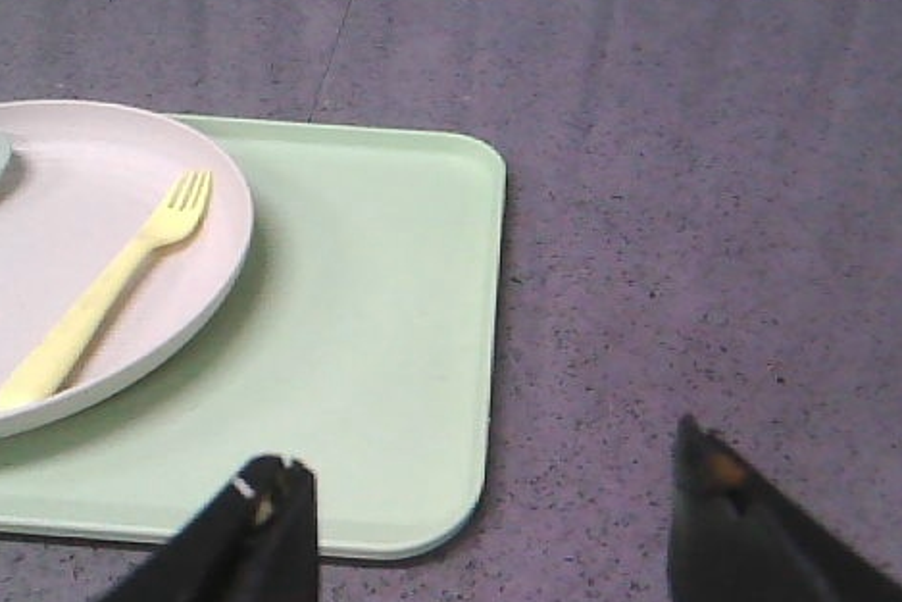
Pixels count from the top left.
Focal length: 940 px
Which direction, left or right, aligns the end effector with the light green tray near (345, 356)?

Left

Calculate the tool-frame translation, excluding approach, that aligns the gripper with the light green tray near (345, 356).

2.3 in to the left; 4.4 in down

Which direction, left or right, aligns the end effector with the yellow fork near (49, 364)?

Left

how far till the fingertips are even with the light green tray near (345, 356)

About 10.4 in

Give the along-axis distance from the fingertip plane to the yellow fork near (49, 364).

About 9.7 in

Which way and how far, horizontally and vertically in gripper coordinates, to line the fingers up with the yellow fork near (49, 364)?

6.9 in to the left; 4.1 in down

